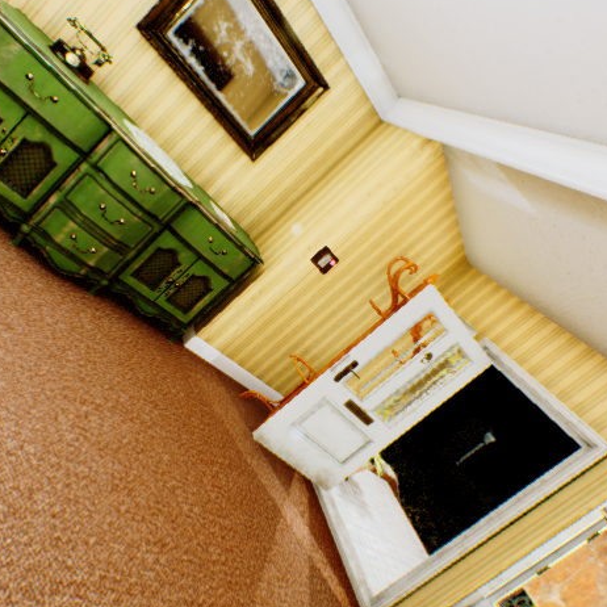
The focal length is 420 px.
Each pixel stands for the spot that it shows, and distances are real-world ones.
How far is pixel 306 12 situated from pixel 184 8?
3.40 feet

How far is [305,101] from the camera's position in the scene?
4043 millimetres

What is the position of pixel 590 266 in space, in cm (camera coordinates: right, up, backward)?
(203, 26, -301)

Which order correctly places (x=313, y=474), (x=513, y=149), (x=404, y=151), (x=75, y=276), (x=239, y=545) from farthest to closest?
(x=313, y=474), (x=404, y=151), (x=75, y=276), (x=513, y=149), (x=239, y=545)

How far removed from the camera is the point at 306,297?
4.42 metres

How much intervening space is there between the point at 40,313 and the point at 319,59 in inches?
126

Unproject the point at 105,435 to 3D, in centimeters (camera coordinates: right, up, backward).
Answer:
(-118, -79, -247)

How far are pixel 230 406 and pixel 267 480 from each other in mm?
807

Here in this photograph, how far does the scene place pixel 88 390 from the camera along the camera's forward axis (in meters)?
2.63

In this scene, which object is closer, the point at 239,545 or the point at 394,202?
the point at 239,545

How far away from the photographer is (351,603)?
3.30 metres

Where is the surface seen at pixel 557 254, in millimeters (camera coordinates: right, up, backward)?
(1954, 374, -3283)

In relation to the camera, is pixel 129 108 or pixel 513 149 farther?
pixel 129 108

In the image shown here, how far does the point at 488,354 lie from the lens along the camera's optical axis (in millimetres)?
4070

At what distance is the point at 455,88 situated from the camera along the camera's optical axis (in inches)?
127

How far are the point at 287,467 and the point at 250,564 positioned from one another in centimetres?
147

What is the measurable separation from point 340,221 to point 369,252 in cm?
51

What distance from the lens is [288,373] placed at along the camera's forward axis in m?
4.88

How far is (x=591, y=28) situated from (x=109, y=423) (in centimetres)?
322

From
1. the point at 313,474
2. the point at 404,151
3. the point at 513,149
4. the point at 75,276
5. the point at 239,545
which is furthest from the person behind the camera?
the point at 313,474

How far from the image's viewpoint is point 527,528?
307 cm

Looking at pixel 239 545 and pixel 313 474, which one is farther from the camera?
pixel 313 474

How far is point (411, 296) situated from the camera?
165 inches
